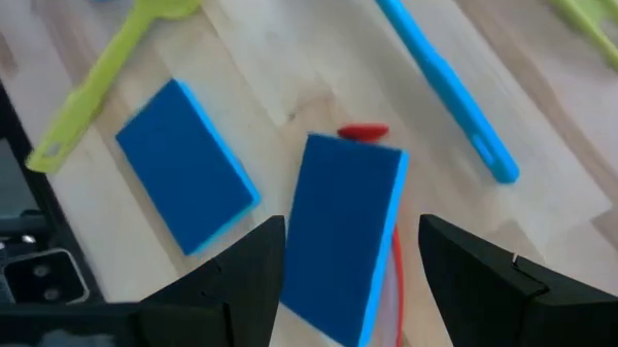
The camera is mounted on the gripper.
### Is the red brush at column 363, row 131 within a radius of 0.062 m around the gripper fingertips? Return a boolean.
false

